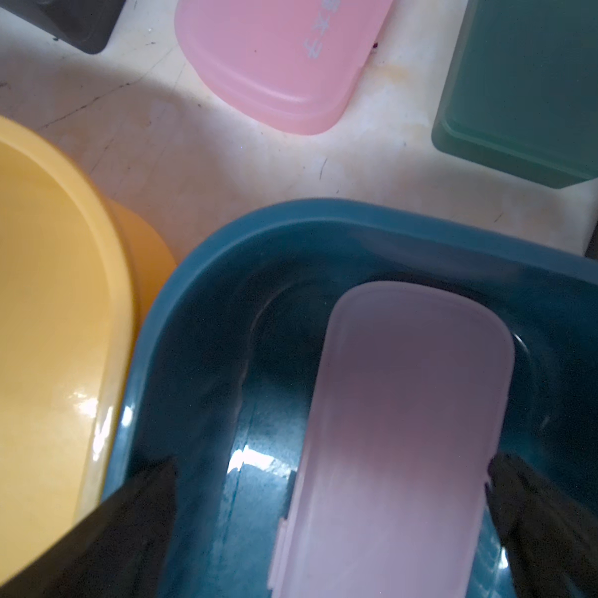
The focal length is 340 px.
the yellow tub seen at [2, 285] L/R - Left
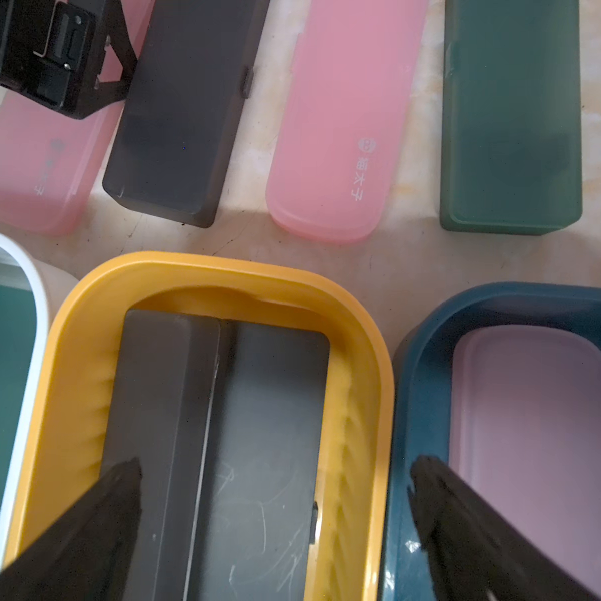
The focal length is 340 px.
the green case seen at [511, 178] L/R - Right
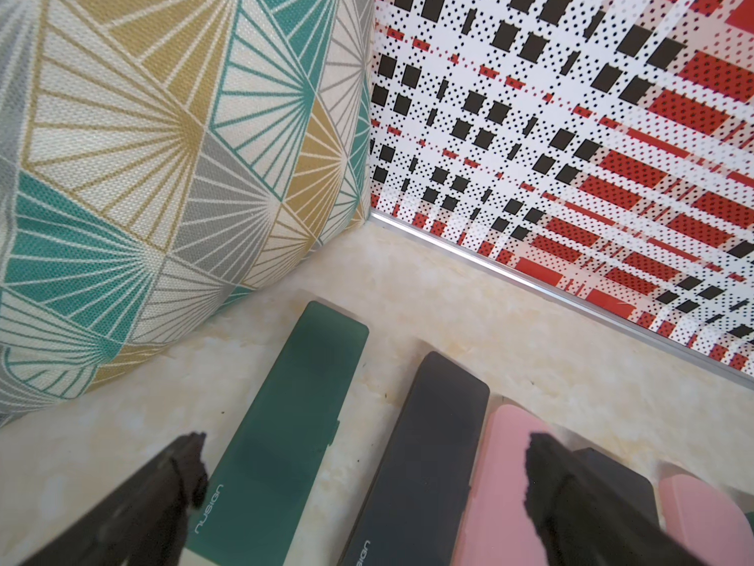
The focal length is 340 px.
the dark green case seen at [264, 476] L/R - Left
